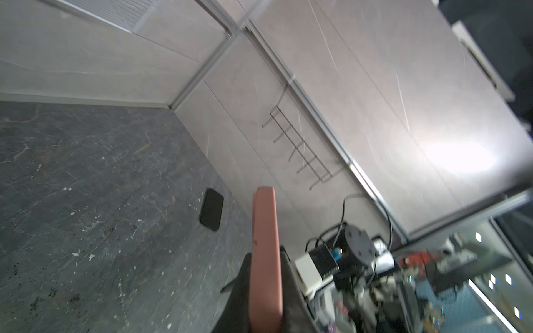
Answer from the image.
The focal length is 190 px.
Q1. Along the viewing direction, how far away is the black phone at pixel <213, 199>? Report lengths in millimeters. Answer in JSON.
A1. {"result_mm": 703}

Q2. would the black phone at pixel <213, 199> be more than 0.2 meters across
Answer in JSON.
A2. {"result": false}

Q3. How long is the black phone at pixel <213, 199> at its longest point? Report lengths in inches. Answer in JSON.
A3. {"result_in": 5.7}

